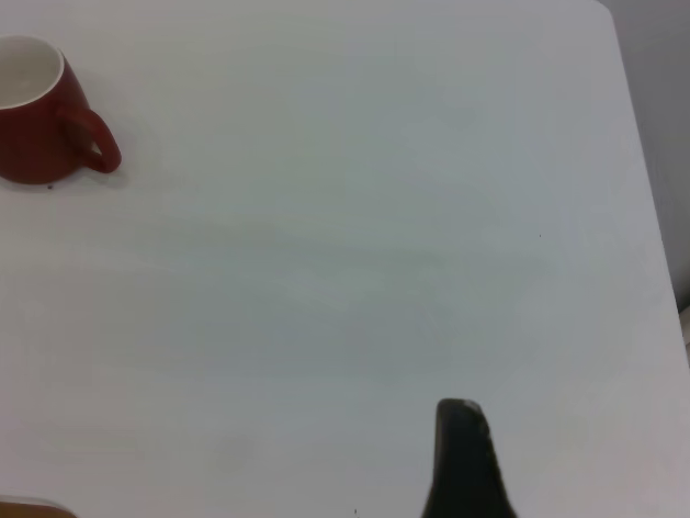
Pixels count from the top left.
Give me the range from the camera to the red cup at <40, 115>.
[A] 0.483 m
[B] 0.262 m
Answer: [A]
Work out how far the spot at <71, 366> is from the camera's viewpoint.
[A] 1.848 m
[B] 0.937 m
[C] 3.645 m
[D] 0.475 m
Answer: [D]
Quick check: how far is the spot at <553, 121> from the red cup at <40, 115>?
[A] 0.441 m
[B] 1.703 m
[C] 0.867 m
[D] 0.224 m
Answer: [A]
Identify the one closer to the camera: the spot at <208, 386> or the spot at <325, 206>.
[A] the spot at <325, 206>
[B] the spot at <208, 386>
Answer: [B]
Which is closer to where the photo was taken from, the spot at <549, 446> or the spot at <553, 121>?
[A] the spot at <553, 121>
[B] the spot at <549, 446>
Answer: [B]
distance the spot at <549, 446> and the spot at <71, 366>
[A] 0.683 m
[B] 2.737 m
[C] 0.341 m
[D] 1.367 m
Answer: [C]
